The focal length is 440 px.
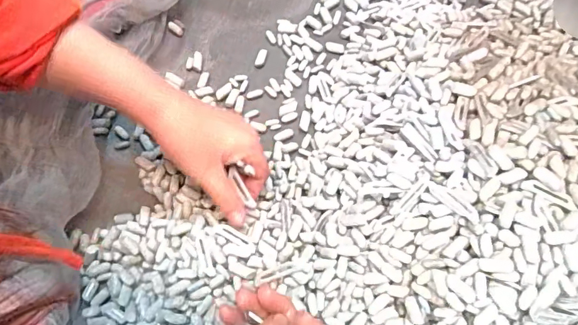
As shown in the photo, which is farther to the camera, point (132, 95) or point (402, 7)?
point (402, 7)

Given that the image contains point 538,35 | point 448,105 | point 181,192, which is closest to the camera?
point 448,105

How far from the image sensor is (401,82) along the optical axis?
406 mm

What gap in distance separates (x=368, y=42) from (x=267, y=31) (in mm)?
108

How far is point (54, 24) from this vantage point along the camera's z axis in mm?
281

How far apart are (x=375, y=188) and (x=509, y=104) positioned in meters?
0.127

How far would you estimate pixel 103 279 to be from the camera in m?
0.397

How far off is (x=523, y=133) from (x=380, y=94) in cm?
12.6

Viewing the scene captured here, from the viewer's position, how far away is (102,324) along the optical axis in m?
0.381

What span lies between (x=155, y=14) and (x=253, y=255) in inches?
10.83

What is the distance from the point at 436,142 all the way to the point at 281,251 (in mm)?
153

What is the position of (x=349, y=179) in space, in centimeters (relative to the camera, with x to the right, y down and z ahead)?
(5.3, 1.5, 38.6)

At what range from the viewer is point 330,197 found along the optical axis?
1.268 feet

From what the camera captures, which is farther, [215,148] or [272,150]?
[272,150]

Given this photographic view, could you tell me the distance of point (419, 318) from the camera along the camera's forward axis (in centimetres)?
30.6

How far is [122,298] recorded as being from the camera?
0.382m

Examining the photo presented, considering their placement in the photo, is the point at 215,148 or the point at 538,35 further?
the point at 538,35

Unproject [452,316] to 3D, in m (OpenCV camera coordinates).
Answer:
(0.110, 0.104, 0.299)

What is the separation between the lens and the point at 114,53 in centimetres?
31.3

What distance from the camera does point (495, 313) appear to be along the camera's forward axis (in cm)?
28.7

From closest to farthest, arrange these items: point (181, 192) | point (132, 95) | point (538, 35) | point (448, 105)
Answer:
point (132, 95) → point (448, 105) → point (181, 192) → point (538, 35)

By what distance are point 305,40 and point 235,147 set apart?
17.9 cm

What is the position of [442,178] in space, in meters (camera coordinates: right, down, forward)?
(0.119, 0.012, 0.341)
